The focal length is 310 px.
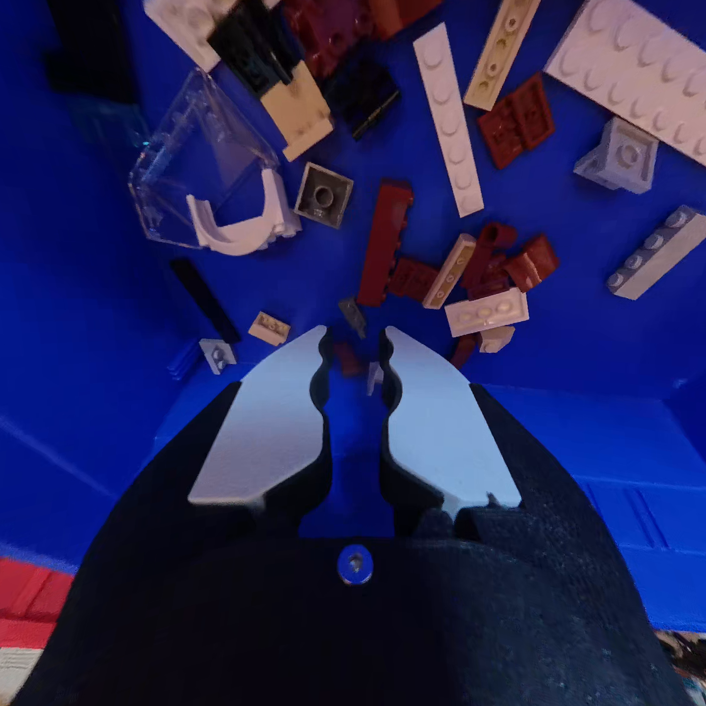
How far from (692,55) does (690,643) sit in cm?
222.9

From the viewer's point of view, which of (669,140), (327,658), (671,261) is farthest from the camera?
(671,261)

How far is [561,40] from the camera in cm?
7.5

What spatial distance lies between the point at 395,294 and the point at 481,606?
0.105 meters

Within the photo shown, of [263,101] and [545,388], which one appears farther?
[545,388]

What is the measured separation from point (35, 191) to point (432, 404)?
0.123 metres

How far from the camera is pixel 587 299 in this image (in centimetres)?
13.0

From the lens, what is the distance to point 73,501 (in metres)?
0.112

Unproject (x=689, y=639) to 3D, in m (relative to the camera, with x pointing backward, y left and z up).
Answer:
(-1.288, -1.413, -1.199)

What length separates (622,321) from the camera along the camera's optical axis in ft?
0.450

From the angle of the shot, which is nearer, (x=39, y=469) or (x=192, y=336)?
(x=39, y=469)

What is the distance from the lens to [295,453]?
0.073 m

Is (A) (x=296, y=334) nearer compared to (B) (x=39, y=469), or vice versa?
(B) (x=39, y=469)

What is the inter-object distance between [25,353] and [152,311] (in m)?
0.049

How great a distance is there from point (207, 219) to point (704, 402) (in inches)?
9.47

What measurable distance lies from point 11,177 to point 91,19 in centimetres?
4.5

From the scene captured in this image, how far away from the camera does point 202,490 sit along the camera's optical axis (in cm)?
6.5

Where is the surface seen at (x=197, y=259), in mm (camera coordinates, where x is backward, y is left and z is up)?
(-131, 65, 39)

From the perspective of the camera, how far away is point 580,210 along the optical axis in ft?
0.344

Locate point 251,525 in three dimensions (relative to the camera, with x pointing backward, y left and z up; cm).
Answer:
(-6.5, 2.1, -3.5)

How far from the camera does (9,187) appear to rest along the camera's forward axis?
0.080m

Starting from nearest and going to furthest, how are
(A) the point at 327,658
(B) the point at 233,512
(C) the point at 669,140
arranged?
(A) the point at 327,658
(B) the point at 233,512
(C) the point at 669,140

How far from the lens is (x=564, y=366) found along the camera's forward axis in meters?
0.160
